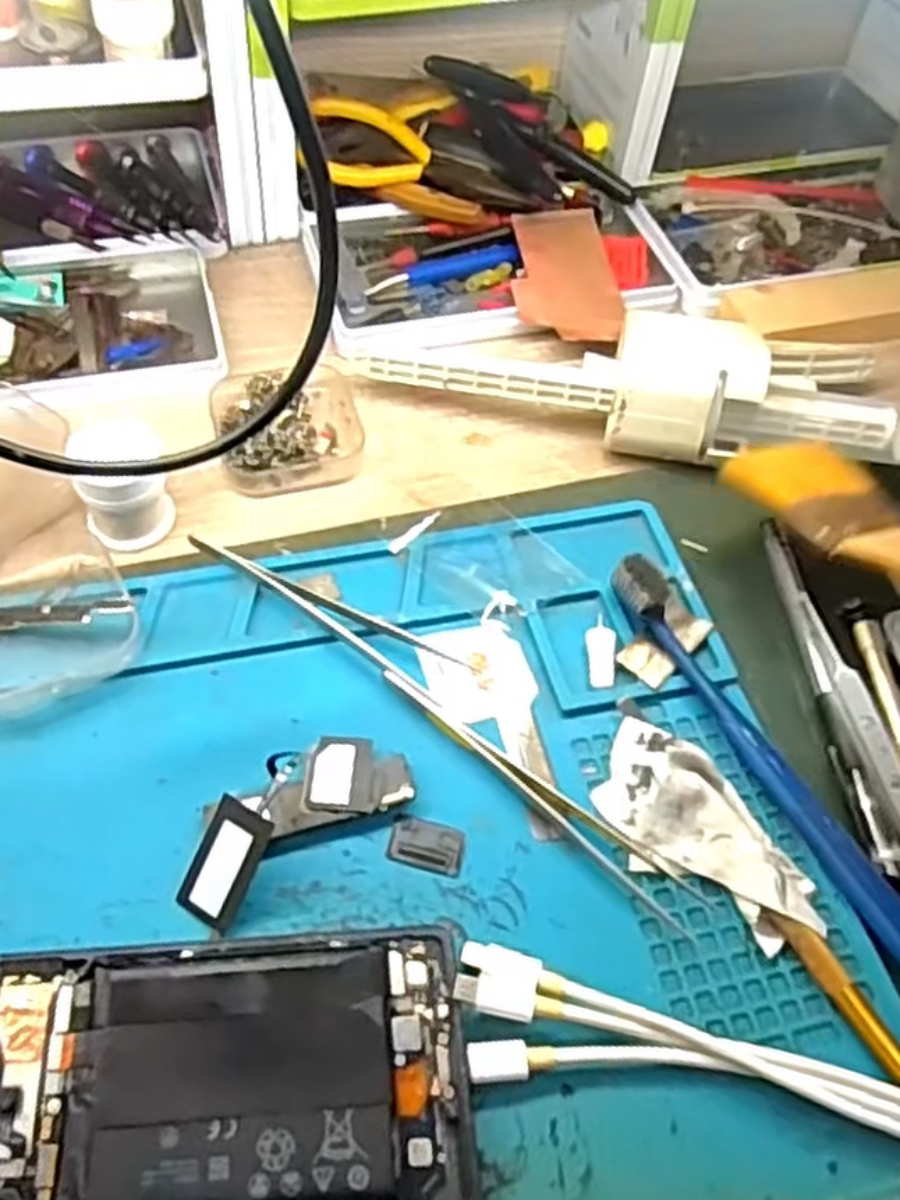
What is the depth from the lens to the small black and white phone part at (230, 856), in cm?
29.5
